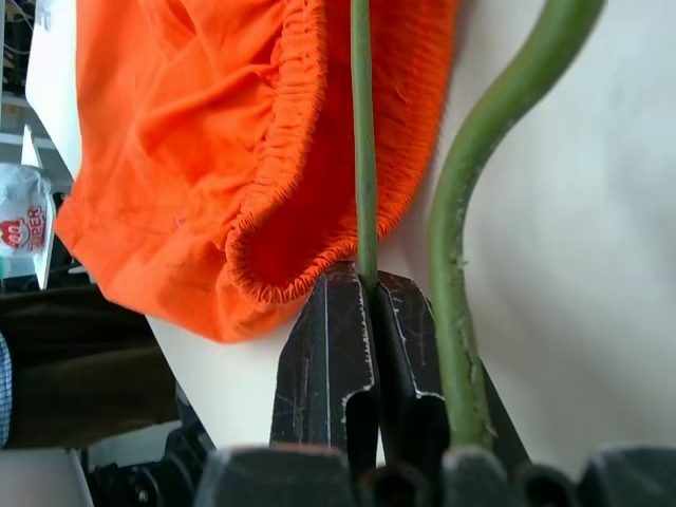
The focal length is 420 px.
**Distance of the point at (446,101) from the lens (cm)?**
11.4cm

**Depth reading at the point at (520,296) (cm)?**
10.9cm

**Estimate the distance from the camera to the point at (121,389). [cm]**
82.0cm

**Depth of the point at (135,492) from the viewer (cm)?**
32.3cm

